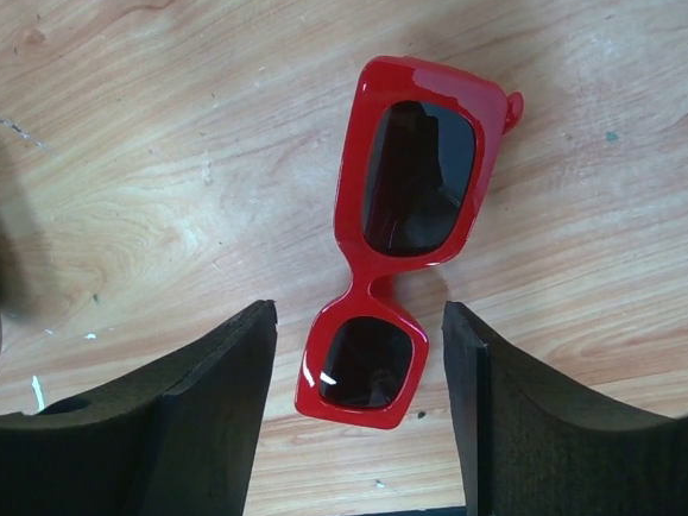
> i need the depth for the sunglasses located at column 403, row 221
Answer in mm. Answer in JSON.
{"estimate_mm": 156}
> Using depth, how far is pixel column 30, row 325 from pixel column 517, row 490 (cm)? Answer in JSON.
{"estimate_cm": 27.9}
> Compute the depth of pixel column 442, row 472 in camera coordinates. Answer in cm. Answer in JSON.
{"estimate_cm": 23.7}
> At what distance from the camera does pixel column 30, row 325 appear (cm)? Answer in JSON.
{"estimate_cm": 27.8}
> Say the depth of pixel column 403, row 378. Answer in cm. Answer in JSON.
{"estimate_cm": 19.0}
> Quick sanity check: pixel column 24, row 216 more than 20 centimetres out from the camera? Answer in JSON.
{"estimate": true}
